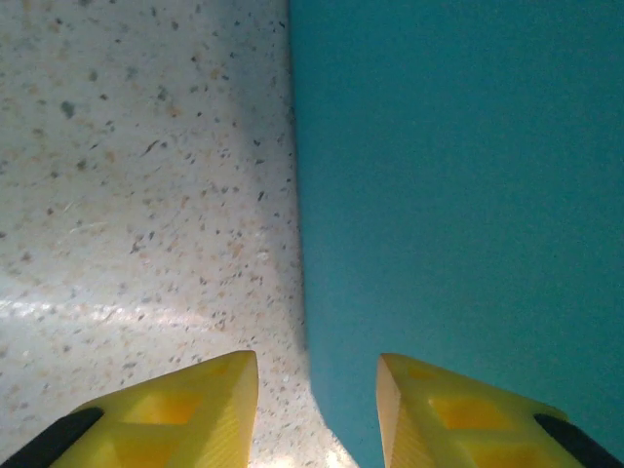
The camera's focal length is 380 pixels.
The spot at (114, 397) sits 67 mm from the camera.
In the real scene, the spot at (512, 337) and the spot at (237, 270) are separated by 108 mm, point to point.
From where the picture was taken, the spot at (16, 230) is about 106 mm away.
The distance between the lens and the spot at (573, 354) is 75 mm.
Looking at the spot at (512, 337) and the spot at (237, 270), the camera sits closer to the spot at (512, 337).
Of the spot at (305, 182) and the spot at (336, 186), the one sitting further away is the spot at (305, 182).
